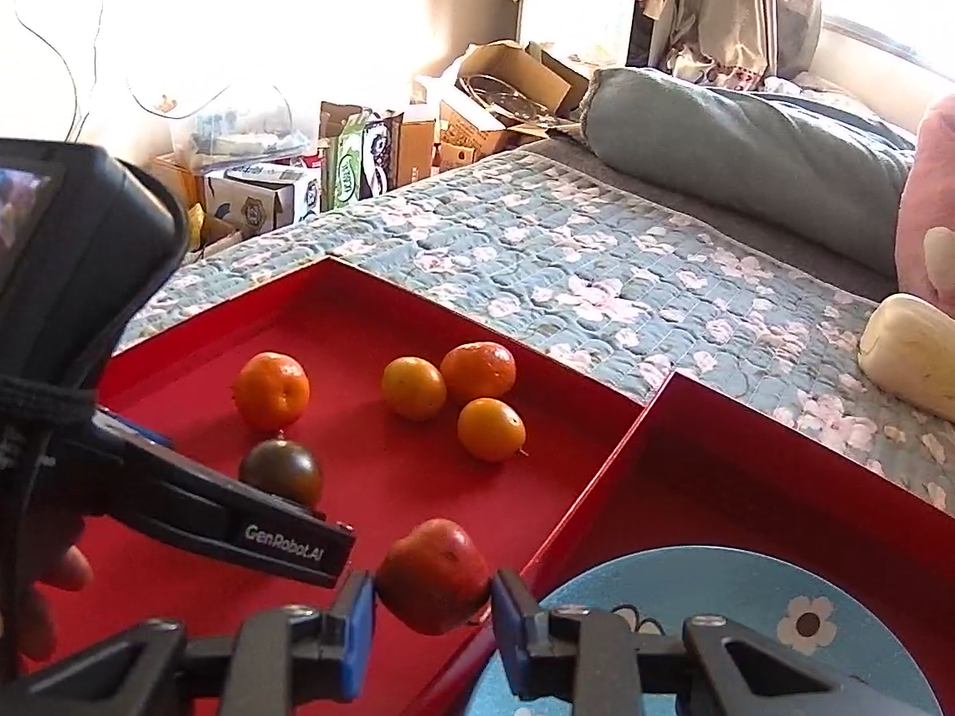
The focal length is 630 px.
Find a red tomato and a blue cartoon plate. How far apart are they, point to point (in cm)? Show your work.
Red tomato: at (434, 575), depth ≈ 13.7 cm
Blue cartoon plate: at (743, 589), depth ≈ 23.5 cm
Difference in the image plane ≈ 13.7 cm
Depth difference = 23.5 - 13.7 = 9.8 cm
Distance = √(difference in the image plane² + depth difference²) = √(13.7² + 9.8²) = 16.8 cm
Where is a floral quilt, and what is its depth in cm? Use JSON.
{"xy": [629, 270], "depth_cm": 51.6}
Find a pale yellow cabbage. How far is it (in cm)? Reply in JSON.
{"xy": [947, 373], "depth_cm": 36.7}
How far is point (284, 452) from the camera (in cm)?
26.4
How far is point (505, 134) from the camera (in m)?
1.816
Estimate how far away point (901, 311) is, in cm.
38.8
